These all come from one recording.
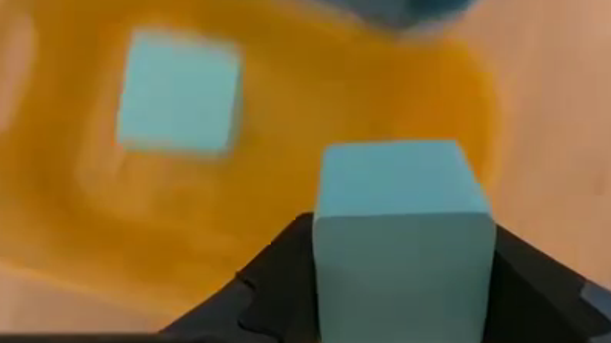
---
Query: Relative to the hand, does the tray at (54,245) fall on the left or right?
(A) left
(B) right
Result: A
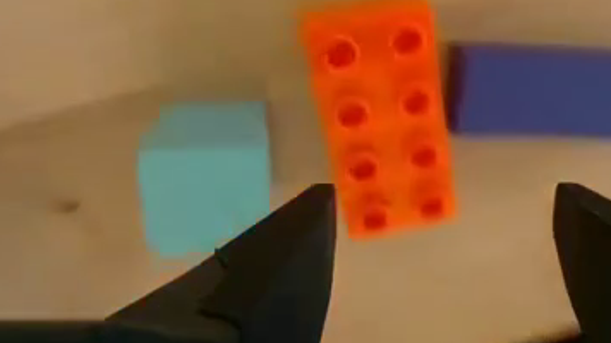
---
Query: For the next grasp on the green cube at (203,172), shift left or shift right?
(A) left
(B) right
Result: A
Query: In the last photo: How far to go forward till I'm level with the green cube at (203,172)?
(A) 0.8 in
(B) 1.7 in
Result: B
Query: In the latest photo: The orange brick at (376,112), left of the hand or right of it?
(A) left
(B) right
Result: A
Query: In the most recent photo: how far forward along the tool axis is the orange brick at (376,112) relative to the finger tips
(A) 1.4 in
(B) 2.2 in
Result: B
